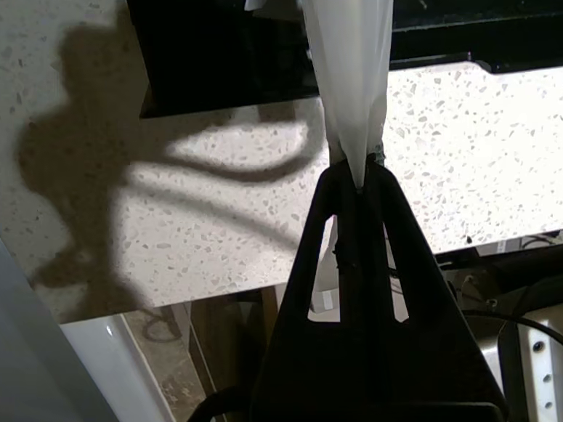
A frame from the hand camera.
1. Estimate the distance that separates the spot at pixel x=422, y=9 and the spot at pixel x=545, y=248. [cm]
around 39.6 cm
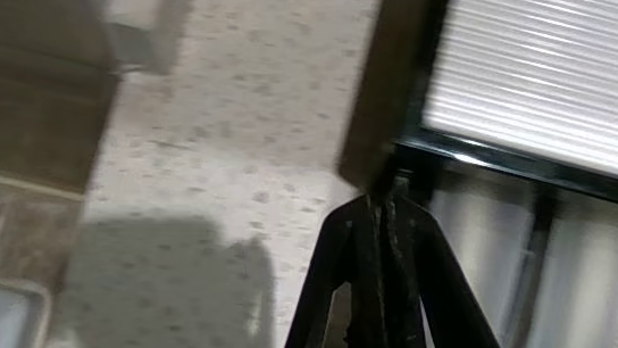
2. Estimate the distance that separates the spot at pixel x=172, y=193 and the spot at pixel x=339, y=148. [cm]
around 6.5 cm
